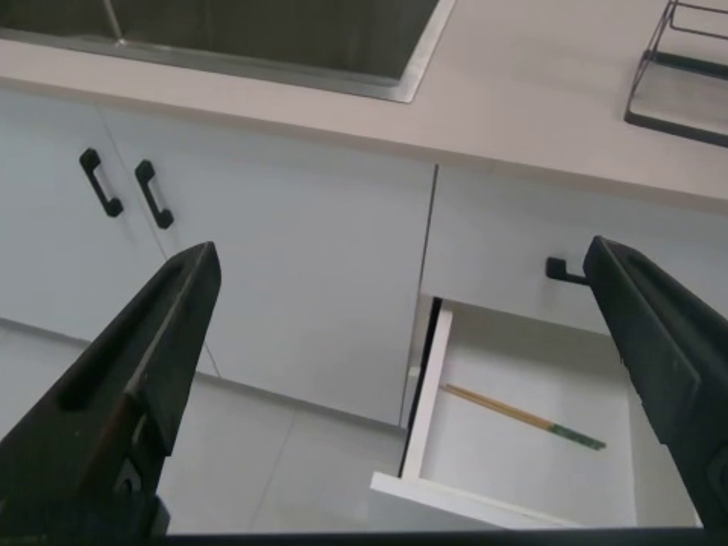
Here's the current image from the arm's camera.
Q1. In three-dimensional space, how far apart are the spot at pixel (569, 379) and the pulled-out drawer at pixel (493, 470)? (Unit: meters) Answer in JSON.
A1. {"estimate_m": 0.188}

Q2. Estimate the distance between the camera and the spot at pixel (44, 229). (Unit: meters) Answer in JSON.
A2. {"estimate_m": 0.714}

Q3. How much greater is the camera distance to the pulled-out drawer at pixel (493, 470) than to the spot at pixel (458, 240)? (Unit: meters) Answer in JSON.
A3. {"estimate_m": 0.123}

